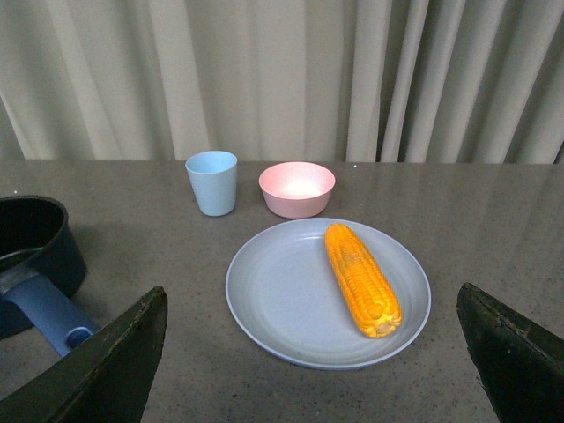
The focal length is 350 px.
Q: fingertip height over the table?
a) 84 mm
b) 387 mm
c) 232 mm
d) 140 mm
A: c
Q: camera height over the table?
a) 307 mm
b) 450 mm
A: a
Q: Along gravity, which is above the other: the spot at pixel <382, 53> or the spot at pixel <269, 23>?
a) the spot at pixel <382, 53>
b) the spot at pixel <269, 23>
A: b
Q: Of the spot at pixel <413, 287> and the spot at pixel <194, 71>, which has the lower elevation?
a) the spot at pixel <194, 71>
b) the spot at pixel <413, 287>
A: b
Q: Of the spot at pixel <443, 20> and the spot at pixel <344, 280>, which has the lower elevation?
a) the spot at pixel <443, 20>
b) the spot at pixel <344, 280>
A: b
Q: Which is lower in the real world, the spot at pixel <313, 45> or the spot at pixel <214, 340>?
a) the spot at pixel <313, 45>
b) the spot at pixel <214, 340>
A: b
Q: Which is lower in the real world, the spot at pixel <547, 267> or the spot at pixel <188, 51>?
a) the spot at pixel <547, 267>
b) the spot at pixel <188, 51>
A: a
